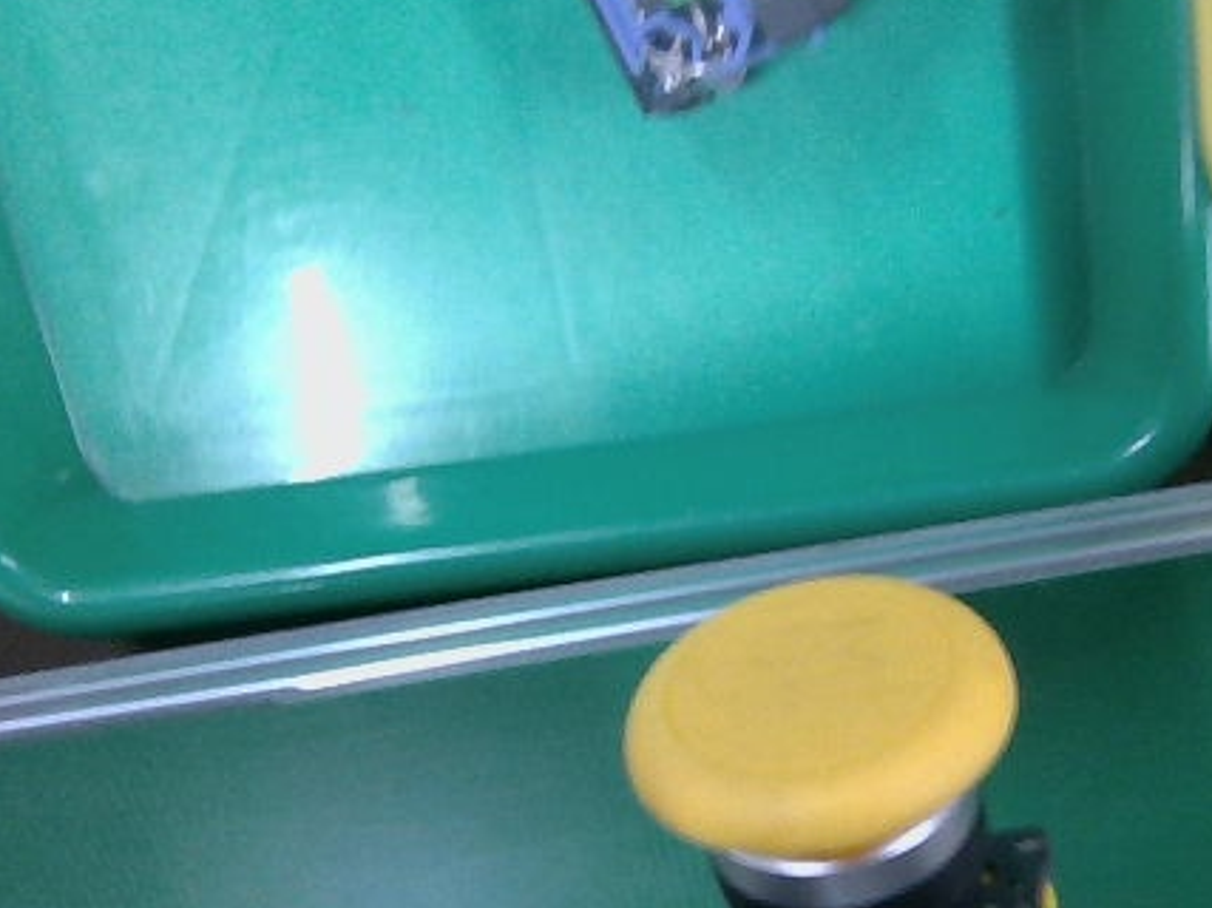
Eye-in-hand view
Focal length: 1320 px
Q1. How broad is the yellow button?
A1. About 3.9 cm across.

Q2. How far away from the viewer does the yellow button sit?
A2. Close to 13.0 cm.

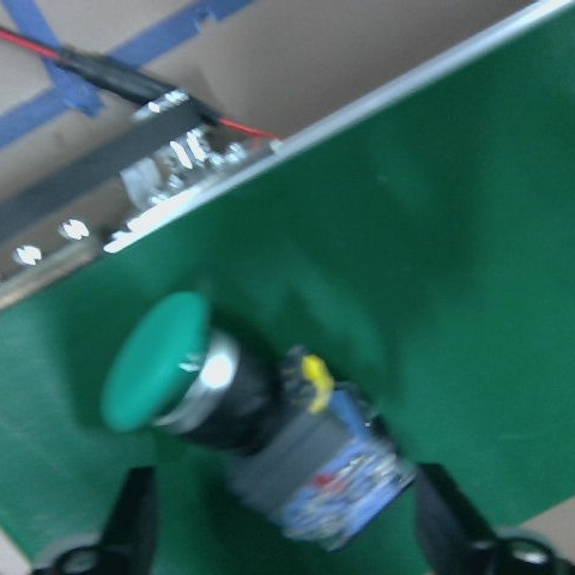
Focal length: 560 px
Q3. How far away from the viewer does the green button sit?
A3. Close to 14.3 cm.

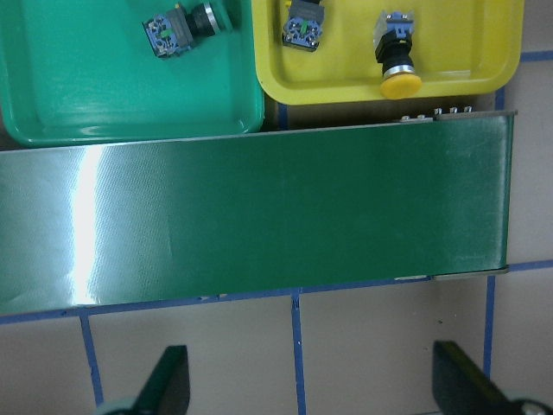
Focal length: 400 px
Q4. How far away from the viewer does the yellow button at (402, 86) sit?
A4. Close to 37.4 cm.

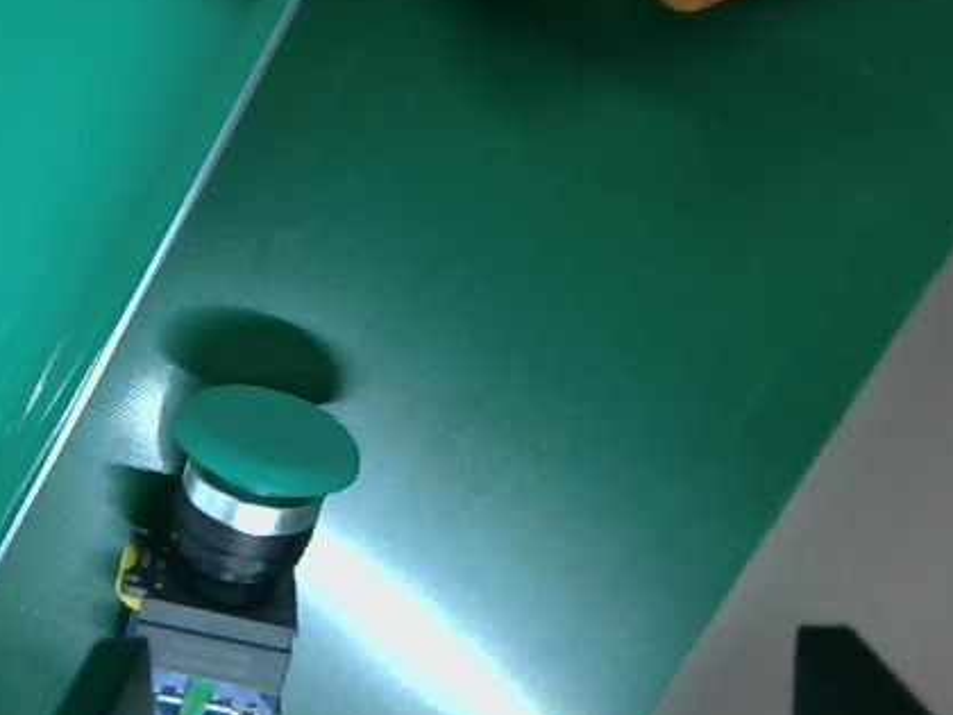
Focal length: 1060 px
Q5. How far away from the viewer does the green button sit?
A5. Close to 21.4 cm.

